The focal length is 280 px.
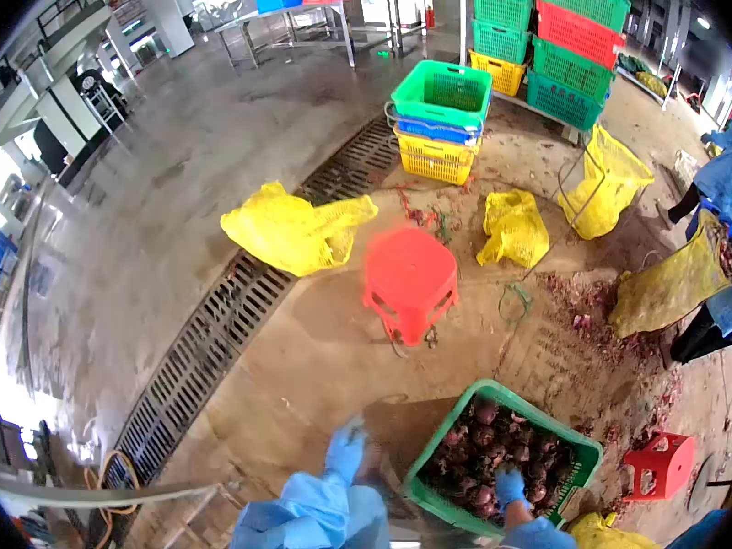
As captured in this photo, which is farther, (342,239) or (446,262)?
(342,239)

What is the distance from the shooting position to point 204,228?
146.3 centimetres

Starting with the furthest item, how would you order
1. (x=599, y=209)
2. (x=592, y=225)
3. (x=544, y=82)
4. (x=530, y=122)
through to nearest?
(x=530, y=122), (x=544, y=82), (x=592, y=225), (x=599, y=209)

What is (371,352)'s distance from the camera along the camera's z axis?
1.055 metres

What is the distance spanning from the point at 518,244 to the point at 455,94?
924mm

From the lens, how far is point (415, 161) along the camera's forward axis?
4.284ft

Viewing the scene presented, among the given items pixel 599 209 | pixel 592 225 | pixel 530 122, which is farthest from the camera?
pixel 530 122

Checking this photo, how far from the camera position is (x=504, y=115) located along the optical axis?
1573 mm

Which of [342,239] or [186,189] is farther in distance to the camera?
[186,189]

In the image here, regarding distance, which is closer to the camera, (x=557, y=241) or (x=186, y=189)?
(x=557, y=241)

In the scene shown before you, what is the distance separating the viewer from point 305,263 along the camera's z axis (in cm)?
113.1

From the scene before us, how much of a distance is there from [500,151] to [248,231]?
4.652ft

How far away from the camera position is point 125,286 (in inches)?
52.88

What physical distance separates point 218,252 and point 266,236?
1.606ft

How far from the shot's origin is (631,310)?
78.6cm

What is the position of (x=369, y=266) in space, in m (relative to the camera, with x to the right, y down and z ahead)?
(0.012, -0.026, 0.938)

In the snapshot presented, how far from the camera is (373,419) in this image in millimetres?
921

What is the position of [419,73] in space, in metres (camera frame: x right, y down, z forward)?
(0.297, -1.116, 1.254)

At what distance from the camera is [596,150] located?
60.6 cm

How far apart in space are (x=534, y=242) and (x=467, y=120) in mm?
589

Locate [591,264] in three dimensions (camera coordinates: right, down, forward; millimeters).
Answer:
(1072, -51, 1023)

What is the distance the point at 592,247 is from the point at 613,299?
0.278m

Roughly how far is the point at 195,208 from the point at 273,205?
2.982ft
